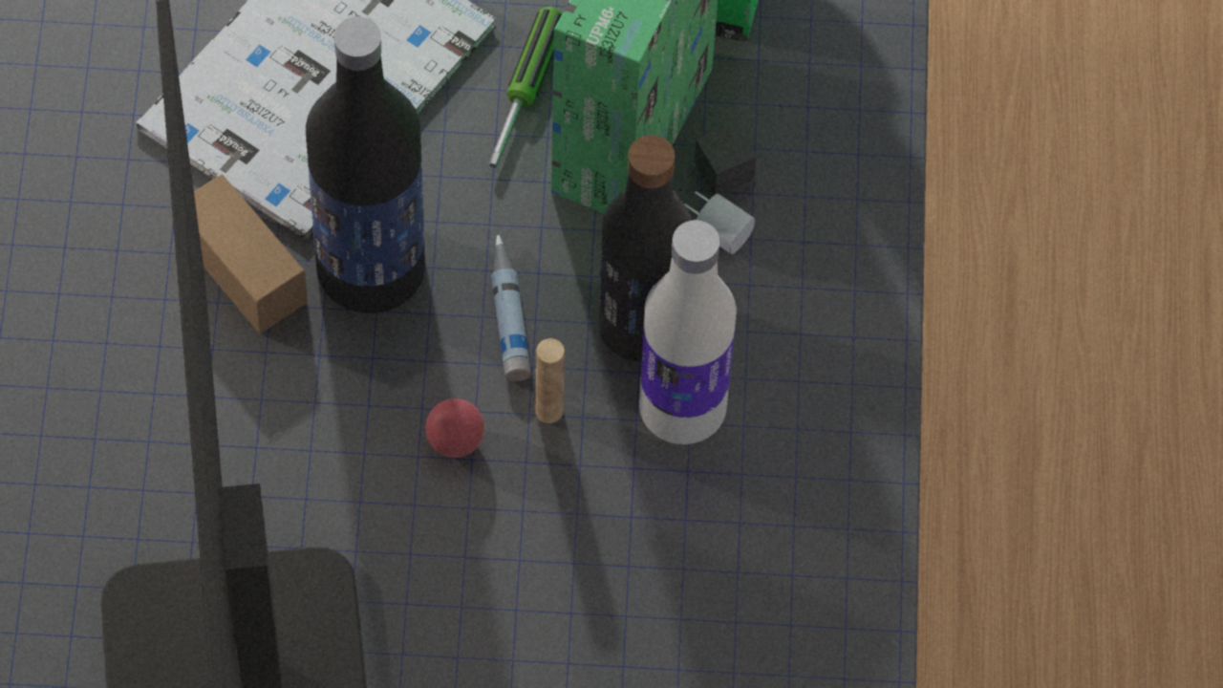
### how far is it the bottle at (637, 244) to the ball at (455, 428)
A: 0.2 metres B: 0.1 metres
A

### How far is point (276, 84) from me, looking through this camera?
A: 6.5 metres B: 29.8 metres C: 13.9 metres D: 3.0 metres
D

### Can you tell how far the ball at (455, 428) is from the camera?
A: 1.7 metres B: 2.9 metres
B

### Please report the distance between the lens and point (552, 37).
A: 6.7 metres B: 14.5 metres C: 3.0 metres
C

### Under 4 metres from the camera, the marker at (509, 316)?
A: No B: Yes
B

